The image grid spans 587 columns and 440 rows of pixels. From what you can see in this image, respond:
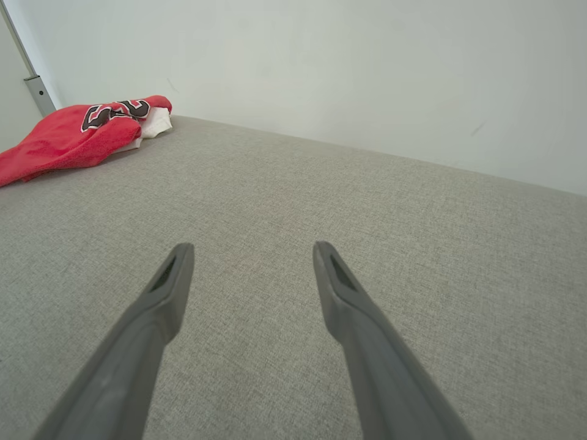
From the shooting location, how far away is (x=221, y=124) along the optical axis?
17.42 inches

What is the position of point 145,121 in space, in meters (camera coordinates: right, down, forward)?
(-0.193, -0.128, 0.374)

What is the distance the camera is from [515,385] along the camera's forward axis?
5.75 inches

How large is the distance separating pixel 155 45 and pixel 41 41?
43.2 centimetres

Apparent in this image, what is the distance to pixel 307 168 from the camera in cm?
31.0

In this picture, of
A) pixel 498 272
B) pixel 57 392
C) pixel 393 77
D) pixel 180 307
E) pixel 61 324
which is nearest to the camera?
pixel 180 307

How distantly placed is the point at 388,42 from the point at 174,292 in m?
0.433

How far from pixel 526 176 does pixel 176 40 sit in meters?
0.604

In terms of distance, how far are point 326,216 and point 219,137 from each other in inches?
8.67

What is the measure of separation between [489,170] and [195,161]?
38.8 centimetres

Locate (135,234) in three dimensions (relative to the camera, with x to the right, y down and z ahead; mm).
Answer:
(-126, 12, 229)

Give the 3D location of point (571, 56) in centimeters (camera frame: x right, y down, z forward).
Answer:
(29.4, -17.3, 33.0)

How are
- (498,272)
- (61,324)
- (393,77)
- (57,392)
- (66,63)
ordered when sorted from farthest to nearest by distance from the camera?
(66,63), (393,77), (498,272), (61,324), (57,392)

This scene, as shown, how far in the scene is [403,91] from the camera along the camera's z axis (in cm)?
42.4

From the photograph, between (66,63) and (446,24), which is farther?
(66,63)

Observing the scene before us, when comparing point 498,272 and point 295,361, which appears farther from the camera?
point 498,272

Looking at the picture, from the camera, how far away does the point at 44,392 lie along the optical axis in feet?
0.484

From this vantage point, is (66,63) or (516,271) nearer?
(516,271)

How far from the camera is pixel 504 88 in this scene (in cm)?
37.4

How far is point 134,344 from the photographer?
64mm

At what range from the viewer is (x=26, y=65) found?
0.738 meters

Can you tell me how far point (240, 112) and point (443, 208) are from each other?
0.423m

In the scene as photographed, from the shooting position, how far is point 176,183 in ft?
0.937
